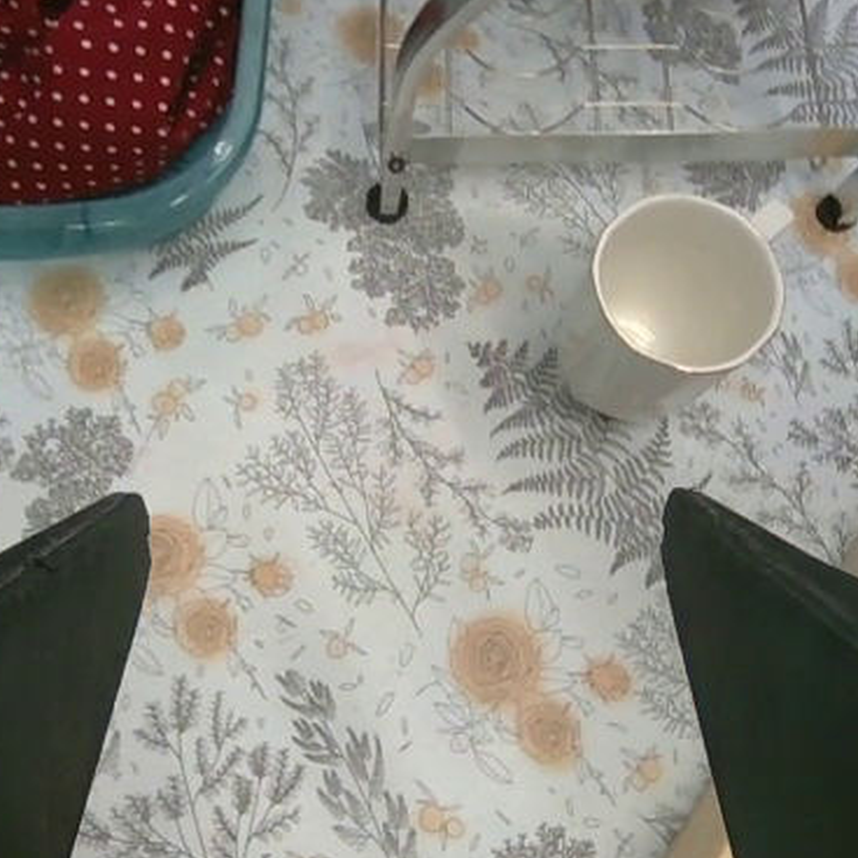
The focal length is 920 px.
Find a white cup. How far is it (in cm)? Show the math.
Position in the image: (679, 301)
Edge pixels: (572, 298), (780, 319)
Size in pixels = sqrt((780 - 572)^2 + (319 - 298)^2) = 209 px
Physical size: about 8.8 cm
Distance = focal length * physical size / size in pixels = 920 * 8.8 / 209 = 38.7 cm
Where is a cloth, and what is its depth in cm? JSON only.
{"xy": [73, 64], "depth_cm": 42.6}
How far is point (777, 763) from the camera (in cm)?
10.3
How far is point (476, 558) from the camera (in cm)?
45.8
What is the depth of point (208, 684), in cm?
43.1
